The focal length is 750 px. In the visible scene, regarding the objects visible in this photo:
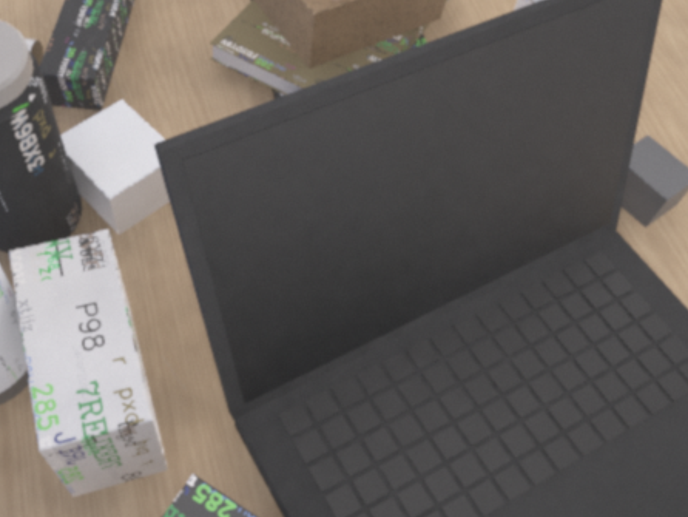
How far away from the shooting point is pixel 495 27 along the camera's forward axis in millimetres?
402

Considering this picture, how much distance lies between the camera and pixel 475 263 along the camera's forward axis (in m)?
0.50

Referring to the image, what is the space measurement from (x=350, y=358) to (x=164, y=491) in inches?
5.56

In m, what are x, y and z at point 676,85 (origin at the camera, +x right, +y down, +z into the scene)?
(0.284, -0.148, 0.674)

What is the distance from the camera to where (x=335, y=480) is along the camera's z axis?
44.0 centimetres

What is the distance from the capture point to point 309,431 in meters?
0.46

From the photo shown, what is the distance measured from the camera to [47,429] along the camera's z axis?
0.36 m

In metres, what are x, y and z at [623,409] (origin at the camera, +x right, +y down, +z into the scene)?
(0.177, 0.096, 0.487)

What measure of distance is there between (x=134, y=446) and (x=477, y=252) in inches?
9.63

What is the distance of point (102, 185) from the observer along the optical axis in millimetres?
500

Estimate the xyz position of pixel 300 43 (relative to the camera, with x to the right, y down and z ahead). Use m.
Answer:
(-0.035, -0.168, 0.597)

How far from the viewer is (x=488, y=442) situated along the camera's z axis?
0.47m

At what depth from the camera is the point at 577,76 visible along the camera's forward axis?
455 mm

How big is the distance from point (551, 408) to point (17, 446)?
33.1 centimetres

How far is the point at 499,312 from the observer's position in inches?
20.30
